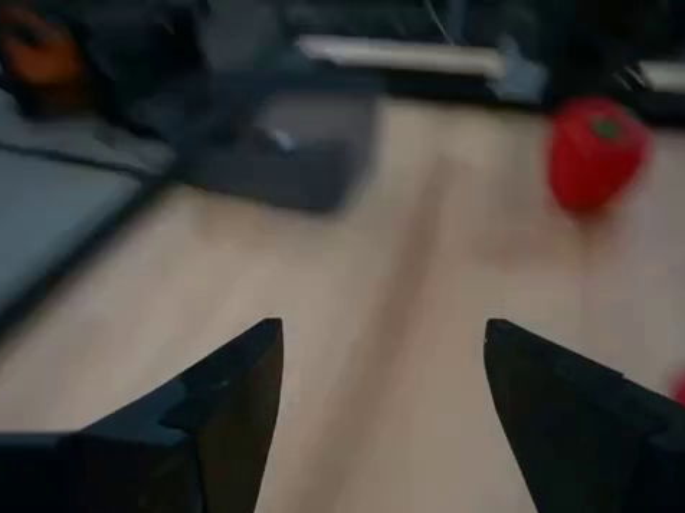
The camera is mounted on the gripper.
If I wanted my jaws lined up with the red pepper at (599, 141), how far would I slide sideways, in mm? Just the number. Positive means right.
187
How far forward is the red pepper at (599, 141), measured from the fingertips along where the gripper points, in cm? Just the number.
28.1
